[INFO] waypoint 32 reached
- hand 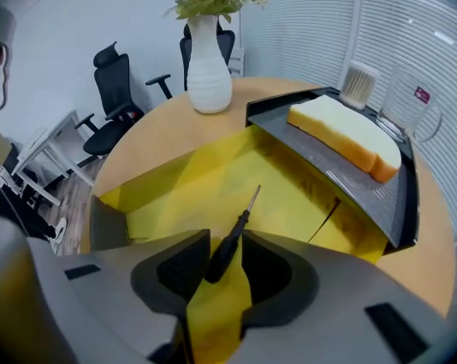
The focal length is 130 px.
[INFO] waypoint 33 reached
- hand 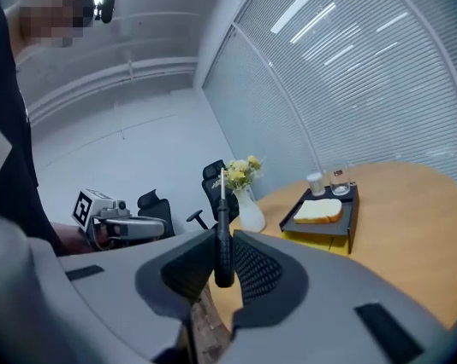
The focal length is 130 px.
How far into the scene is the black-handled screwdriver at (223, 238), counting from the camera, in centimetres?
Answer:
11
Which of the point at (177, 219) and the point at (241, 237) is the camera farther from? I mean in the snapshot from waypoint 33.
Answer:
point at (177, 219)
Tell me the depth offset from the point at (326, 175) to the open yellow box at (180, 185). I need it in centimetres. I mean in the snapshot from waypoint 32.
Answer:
6
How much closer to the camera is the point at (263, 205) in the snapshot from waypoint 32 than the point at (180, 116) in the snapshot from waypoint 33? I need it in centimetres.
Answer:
169
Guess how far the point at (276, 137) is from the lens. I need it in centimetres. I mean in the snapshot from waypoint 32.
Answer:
12
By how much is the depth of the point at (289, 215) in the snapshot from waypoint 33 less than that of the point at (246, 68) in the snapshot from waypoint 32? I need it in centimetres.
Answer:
67
